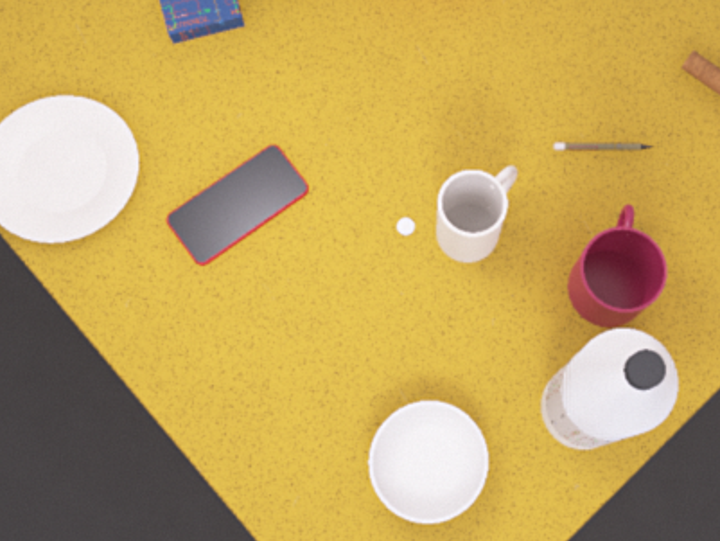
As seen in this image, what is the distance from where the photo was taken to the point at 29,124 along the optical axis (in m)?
1.13

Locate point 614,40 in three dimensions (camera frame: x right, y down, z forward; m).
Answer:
(0.300, -0.271, 1.127)

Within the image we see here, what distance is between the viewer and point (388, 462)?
102.5 centimetres

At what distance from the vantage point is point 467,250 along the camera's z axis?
1028mm

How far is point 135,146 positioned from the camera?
1.11m

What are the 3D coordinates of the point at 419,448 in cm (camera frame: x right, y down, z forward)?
(6.3, 18.4, 103.2)

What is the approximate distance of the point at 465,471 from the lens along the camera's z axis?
1019 millimetres

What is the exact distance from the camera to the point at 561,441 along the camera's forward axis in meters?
1.02

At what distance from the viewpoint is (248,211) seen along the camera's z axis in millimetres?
1097

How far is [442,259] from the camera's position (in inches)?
42.52

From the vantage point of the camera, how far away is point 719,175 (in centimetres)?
108.3

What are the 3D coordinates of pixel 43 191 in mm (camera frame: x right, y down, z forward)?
(-337, -86, 1119)

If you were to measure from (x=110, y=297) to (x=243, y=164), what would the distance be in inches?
7.79
